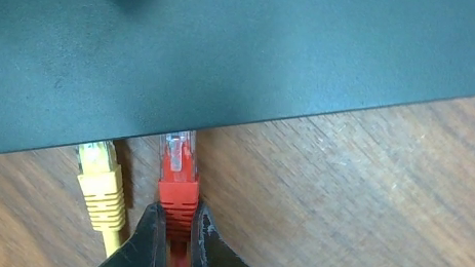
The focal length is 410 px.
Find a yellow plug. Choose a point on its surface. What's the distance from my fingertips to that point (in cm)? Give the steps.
Where the fingertips would meet: at (178, 211), depth ≈ 14.9 cm
Yellow plug: at (100, 179), depth ≈ 13.2 cm
Forward = object depth - fingertip depth = 13.2 - 14.9 = -1.7 cm
Right of the fingertips ≈ -2.6 cm
Down from the fingertips ≈ -1.2 cm
Distance = √(forward² + right² + down²) = √((-1.7)² + (-2.6)² + (-1.2)²) = 3.3 cm
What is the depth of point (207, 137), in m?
0.145
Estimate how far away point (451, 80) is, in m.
0.105
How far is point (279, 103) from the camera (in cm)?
11.0
